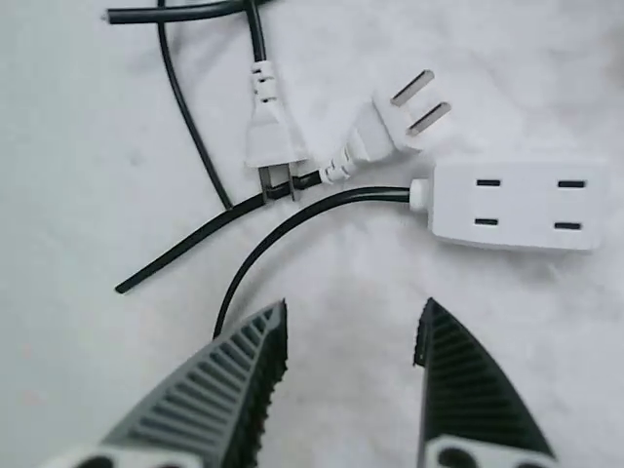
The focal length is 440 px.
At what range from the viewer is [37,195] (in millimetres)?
217

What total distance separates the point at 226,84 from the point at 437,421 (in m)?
0.132

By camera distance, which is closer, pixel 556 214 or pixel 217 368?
pixel 217 368

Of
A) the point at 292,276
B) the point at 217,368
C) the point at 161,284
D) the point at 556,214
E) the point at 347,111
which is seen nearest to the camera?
the point at 217,368

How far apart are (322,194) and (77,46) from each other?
12.3 cm

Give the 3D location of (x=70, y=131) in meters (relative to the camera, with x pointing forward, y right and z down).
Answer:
(0.198, -0.103, -0.043)

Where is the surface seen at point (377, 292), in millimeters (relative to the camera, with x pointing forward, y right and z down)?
(165, 28, 24)

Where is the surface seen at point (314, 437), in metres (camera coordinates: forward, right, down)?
(0.193, 0.005, 0.090)

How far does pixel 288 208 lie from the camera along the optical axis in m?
0.168

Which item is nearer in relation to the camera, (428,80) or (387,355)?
(428,80)

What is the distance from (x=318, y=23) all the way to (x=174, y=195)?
0.292ft

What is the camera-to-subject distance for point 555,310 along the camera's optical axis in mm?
145

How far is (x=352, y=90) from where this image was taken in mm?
148

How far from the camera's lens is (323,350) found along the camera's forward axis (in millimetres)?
180

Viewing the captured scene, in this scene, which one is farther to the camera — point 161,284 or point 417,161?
point 161,284

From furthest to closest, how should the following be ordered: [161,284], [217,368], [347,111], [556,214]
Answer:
[161,284], [347,111], [556,214], [217,368]

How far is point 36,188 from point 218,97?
112mm

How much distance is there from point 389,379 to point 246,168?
0.099m

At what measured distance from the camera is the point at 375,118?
0.484ft

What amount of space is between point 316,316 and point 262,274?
0.027 meters

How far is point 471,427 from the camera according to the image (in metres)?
0.087

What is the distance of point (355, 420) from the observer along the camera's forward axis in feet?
0.601

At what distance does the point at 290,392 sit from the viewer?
0.627ft
